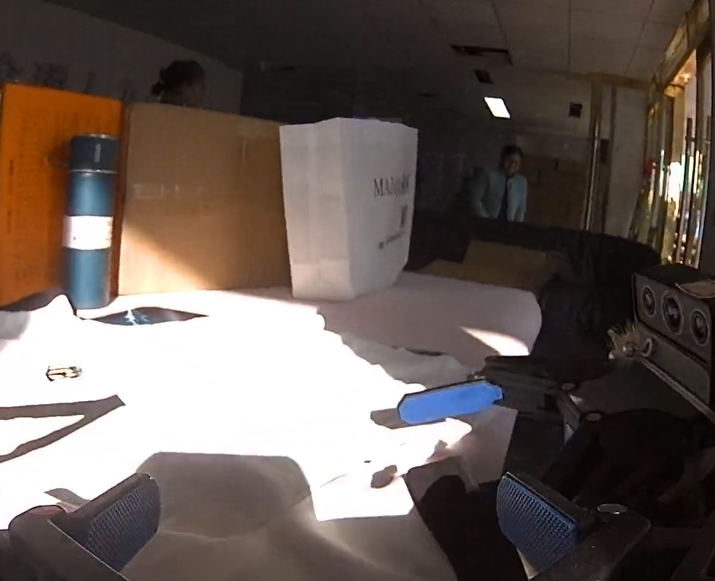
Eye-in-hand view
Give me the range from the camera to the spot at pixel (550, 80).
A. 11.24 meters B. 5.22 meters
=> B
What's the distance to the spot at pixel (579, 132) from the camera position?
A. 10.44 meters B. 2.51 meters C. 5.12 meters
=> C
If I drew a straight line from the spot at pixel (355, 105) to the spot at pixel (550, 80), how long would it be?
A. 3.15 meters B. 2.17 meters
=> B
